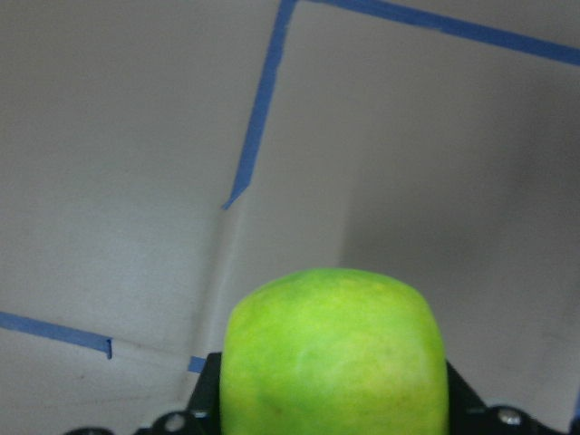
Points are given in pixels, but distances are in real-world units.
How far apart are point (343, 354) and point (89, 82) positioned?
23.0 cm

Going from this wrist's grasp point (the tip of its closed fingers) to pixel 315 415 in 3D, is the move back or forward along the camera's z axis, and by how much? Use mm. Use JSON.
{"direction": "back", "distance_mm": 35}

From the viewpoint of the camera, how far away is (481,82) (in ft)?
0.84

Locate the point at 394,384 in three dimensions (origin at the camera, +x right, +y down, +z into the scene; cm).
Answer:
(3.1, 5.0, 12.6)

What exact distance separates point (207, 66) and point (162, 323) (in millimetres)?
162

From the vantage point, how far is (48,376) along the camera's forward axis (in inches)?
10.55

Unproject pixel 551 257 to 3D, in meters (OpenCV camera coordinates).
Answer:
(0.160, 0.025, 0.259)

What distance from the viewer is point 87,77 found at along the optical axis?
260 millimetres

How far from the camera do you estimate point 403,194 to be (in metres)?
0.26

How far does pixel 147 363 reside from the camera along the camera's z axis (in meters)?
0.27

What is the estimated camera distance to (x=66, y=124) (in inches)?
10.29

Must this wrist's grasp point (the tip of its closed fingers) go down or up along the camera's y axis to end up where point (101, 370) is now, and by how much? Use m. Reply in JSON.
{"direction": "down", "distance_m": 0.039}

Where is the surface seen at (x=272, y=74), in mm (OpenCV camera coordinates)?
(-12, -87, 258)

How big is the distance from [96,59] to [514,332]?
1.012ft

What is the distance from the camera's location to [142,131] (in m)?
0.26

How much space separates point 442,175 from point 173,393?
0.711 ft

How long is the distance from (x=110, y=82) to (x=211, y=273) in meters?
0.13

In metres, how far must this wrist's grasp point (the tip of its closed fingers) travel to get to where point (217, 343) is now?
0.12

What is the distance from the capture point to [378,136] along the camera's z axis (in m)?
0.26

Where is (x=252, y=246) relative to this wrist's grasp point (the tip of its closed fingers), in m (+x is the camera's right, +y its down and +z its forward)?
(-0.036, -0.040, 0.102)

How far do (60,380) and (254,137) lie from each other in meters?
0.20

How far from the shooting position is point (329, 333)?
132mm
